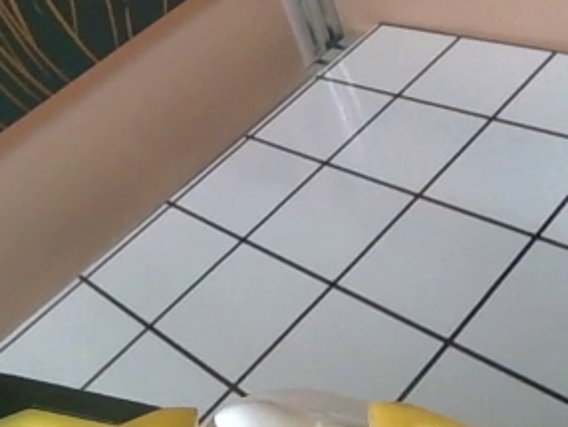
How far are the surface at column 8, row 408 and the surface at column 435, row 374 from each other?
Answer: 37.3 centimetres
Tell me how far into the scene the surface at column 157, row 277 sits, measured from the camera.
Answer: 62.7 centimetres
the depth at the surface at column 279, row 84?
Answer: 85.9 centimetres
